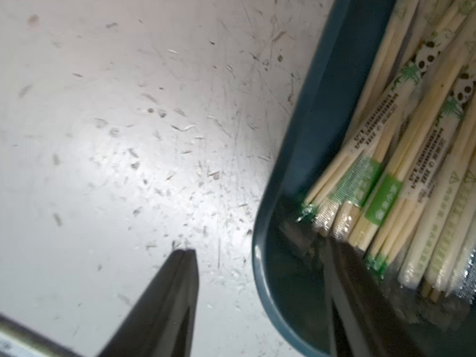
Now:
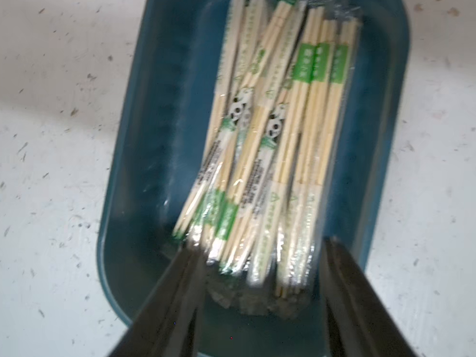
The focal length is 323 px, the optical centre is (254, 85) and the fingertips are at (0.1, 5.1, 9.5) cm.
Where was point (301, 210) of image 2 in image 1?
out of view
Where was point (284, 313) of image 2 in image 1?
[441, 322]
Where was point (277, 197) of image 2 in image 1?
[456, 178]
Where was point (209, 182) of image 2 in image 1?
[368, 147]
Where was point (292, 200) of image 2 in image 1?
[467, 183]
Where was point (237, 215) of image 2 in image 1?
[401, 196]
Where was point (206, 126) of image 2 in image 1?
[369, 70]
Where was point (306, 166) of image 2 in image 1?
out of view
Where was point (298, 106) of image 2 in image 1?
out of view
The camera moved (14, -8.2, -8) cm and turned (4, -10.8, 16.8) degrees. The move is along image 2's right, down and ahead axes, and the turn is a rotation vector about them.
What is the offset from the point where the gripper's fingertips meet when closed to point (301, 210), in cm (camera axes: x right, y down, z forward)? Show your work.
Same point in image 1: out of view, so can't triangulate
Depth ≈ 24.6 cm
Right of the camera ≈ 3.6 cm
Down from the camera ≈ 8.9 cm
From the fingertips = (right, down, depth) − fingertips = (3.6, 8.9, 24.6) − (0.1, 5.1, 9.5) = (3.5, 3.8, 15.1) cm
Between the fingers? no
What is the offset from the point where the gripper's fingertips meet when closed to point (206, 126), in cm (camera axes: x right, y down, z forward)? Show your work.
Same point in image 1: (369, 70)
Lens distortion: small
Without the rotation = (369, 70) rotated by (-4, 10.8, -16.8) degrees = (435, 47)
Parallax in x = 435 − 206 = 229 px
Pixels from centre = 435 − 254 = 181 px
Depth = (focal length × move right − pixels from centre × move ahead) ÷ parallax = (323 × 14 − 181 × (-8)) ÷ 229 = (4522 − (-1448)) ÷ 229 = 5970 ÷ 229 = 26.1 cm
Right of the camera ≈ -3.9 cm
Down from the camera ≈ 3.1 cm
From the fingertips = (right, down, depth) − fingertips = (-3.9, 3.1, 26.1) − (0.1, 5.1, 9.5) = (-4.0, -2.0, 16.6) cm
Between the fingers? no
